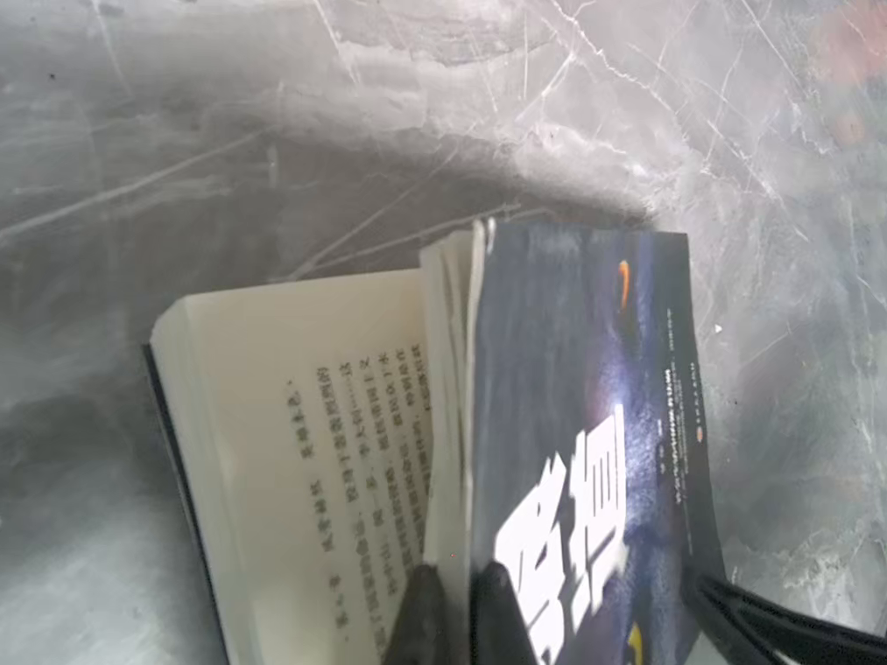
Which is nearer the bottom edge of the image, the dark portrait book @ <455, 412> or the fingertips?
the fingertips
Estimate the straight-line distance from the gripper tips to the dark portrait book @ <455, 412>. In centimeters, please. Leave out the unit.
2.9
